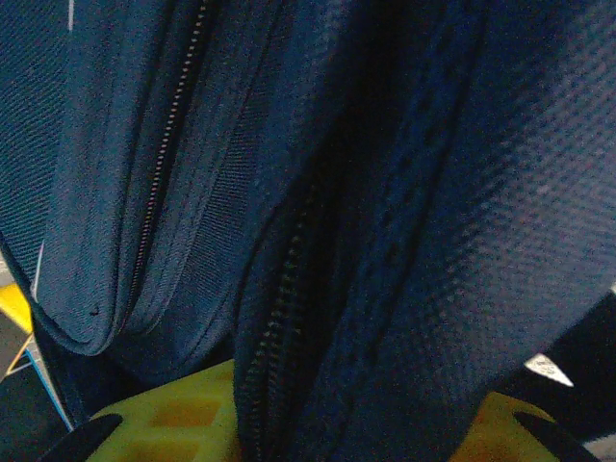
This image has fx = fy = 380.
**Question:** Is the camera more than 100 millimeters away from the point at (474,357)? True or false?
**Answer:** false

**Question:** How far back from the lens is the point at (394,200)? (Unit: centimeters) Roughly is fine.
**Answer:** I'd say 6 centimeters.

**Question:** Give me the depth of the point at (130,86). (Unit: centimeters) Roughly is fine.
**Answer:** The depth is 9 centimeters.

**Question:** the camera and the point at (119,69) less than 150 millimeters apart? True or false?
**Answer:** true

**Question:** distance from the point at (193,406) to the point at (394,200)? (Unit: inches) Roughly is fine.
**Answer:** About 2 inches.

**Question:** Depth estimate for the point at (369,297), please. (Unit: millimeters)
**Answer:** It's roughly 57 millimeters from the lens.

